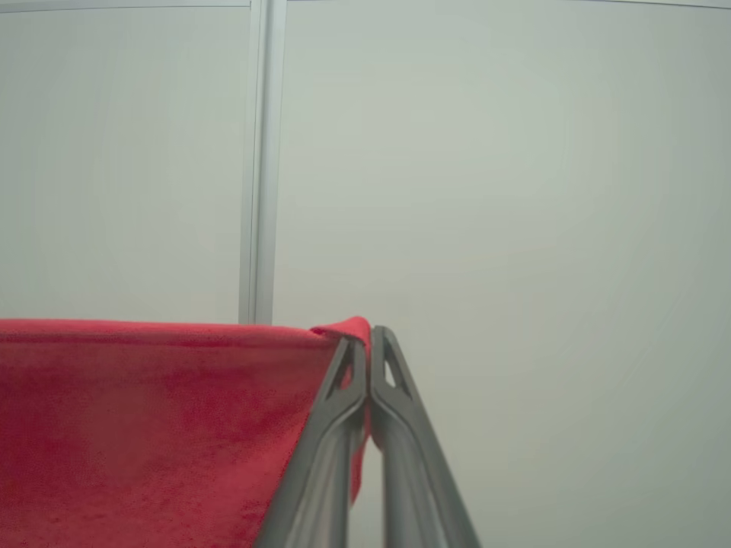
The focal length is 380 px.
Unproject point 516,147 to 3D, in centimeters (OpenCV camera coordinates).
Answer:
(25.3, -21.2, 64.8)

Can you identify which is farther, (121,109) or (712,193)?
(121,109)

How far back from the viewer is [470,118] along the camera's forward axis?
0.653 m

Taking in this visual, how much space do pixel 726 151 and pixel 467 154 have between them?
43.0 centimetres

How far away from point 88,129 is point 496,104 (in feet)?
2.401

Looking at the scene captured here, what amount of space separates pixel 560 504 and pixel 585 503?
42 mm

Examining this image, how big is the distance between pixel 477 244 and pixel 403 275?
0.449 ft

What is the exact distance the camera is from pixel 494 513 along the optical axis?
617 millimetres

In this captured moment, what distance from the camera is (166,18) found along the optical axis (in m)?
0.699

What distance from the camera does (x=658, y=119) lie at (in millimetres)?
631

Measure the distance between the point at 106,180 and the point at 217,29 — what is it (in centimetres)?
33.9

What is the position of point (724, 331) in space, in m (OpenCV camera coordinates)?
(0.609, 0.096, 0.617)

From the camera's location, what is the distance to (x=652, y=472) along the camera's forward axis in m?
0.613

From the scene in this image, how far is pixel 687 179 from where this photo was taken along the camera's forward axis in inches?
24.63

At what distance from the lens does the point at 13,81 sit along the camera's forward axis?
2.313 feet

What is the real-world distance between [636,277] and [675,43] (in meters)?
0.394

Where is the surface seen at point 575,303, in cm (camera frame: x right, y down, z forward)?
(35.7, 5.0, 63.9)

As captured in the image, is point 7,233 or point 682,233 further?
point 7,233

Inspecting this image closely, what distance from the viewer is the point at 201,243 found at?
2.238 ft

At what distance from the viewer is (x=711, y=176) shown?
623 millimetres
